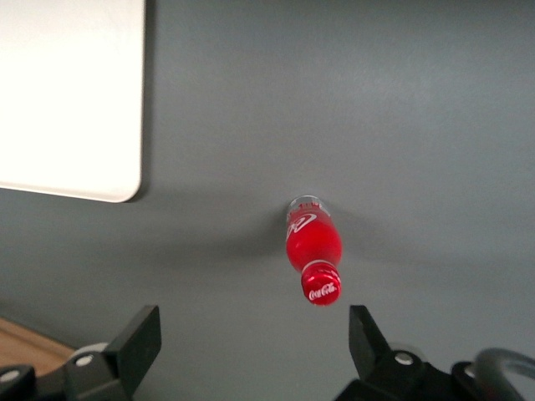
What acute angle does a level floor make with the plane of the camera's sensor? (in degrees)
Approximately 13 degrees.
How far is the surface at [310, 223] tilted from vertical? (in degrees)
Approximately 5 degrees.
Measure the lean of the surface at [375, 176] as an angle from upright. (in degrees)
Approximately 90 degrees.
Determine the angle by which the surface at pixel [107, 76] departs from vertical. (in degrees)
Approximately 89 degrees.
